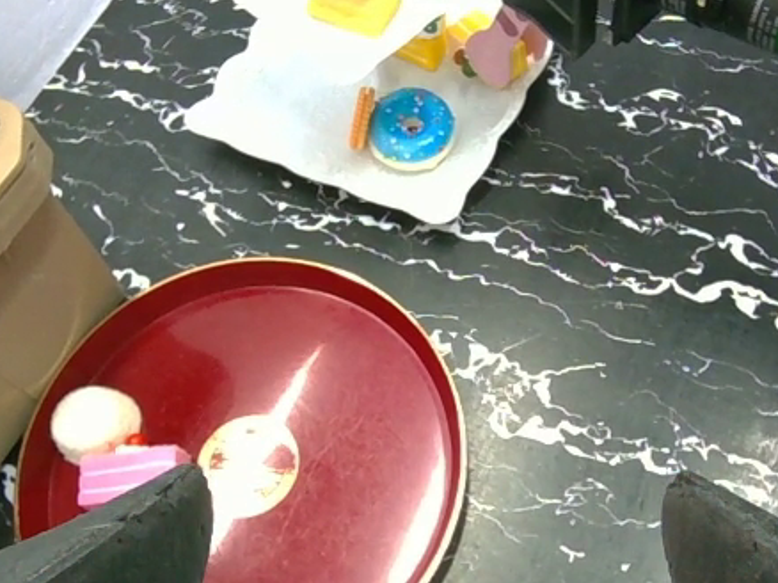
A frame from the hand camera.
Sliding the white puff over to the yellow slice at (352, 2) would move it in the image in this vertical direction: up.
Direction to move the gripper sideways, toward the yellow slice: left.
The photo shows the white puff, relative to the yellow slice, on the left.
